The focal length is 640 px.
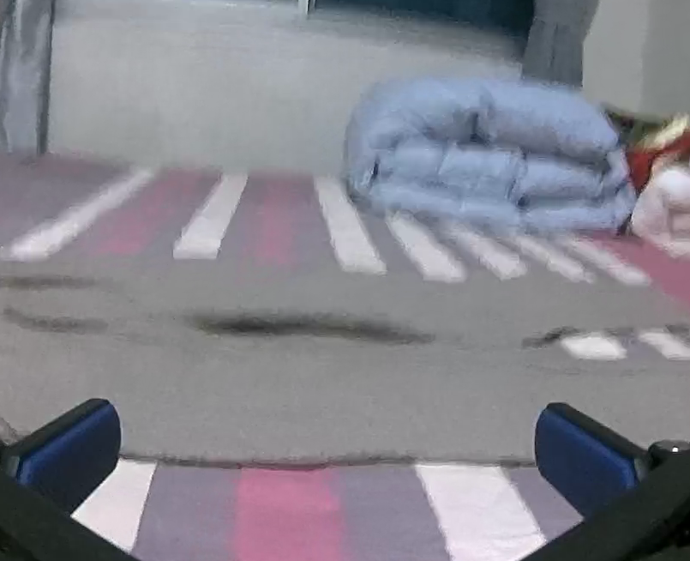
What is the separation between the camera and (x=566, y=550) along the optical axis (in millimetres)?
68

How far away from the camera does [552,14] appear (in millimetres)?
1853

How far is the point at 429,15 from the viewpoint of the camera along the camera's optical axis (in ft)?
6.40

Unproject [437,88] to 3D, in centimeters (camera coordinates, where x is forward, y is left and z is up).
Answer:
(109.7, -16.5, 33.9)

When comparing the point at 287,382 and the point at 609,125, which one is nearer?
the point at 287,382

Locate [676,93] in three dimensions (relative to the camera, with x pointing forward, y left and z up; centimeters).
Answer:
(184.9, -110.0, 60.6)

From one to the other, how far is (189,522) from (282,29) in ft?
5.92

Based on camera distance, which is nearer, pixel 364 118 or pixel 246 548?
pixel 246 548

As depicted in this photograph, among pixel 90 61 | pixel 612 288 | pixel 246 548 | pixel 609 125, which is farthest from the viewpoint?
pixel 90 61

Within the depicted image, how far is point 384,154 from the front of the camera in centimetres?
109.4

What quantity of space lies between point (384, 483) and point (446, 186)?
0.83m

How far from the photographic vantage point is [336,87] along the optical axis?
6.316 ft

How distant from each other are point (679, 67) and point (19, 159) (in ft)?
6.47

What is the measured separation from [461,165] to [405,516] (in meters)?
0.87

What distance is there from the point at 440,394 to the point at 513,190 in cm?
74.0

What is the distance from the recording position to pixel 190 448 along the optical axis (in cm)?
35.4

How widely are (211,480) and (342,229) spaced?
25.87 inches

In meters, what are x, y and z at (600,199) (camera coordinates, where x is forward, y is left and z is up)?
(1.155, -0.491, 0.153)

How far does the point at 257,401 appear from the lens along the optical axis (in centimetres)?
42.0

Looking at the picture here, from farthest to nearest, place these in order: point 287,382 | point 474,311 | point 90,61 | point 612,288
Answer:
point 90,61, point 612,288, point 474,311, point 287,382

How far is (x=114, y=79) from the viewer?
1.80 meters

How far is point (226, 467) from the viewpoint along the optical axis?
1.137 feet

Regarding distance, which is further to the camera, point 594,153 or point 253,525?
point 594,153
